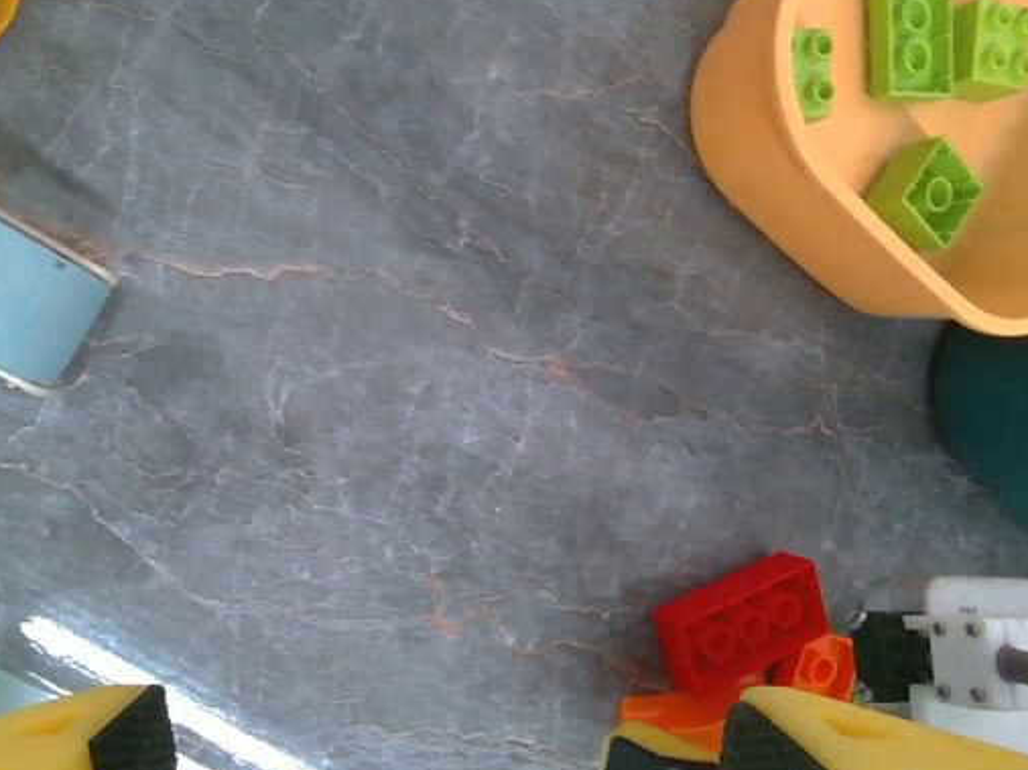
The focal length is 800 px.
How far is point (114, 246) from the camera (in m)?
0.25
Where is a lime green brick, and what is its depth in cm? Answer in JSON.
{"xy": [923, 194], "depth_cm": 30.9}
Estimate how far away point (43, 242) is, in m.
0.20
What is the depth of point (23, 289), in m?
0.20
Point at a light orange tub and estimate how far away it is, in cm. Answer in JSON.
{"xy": [1018, 269], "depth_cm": 30.4}
